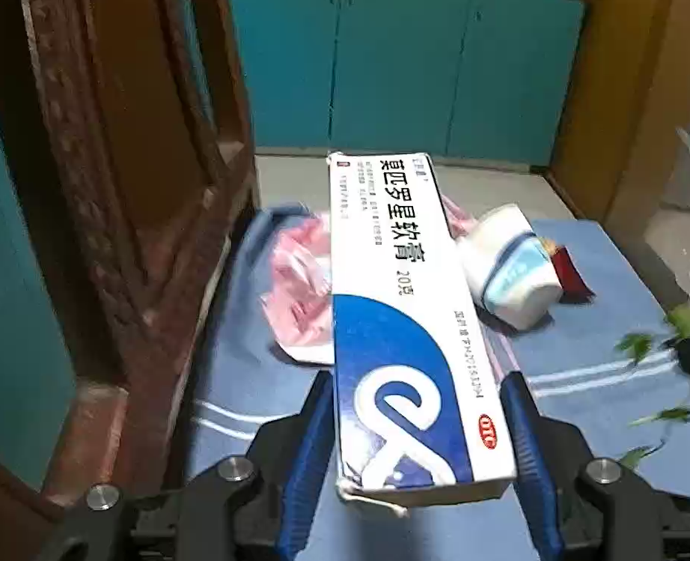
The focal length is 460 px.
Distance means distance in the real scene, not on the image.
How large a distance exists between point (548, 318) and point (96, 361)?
0.330 meters

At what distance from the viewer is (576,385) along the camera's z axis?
0.977 ft

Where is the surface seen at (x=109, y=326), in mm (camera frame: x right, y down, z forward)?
(-97, 19, 170)

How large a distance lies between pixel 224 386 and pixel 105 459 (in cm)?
13.9

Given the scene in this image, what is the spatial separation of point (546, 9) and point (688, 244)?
92.9 centimetres

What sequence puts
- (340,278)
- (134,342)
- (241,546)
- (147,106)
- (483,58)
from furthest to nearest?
(483,58)
(147,106)
(134,342)
(340,278)
(241,546)

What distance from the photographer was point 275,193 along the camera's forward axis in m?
1.401

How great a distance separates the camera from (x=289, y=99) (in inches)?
58.05

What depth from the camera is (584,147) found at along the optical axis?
1.362m

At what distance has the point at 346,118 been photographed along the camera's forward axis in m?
1.518

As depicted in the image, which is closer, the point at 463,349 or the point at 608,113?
the point at 463,349

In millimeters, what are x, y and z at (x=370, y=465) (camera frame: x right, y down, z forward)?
(5, 40, 93)

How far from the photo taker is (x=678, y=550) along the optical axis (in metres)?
0.054

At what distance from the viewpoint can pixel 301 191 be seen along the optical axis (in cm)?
142.0

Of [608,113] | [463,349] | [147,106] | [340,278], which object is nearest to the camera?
[463,349]

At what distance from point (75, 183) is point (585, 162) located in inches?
61.12

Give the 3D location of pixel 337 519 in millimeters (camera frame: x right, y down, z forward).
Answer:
(-8, 129, 227)

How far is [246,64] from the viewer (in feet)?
4.578

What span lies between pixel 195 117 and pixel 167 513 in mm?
261

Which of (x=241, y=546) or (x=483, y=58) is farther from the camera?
(x=483, y=58)

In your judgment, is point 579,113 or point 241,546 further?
point 579,113

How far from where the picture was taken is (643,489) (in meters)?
0.062

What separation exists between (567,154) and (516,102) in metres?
0.268
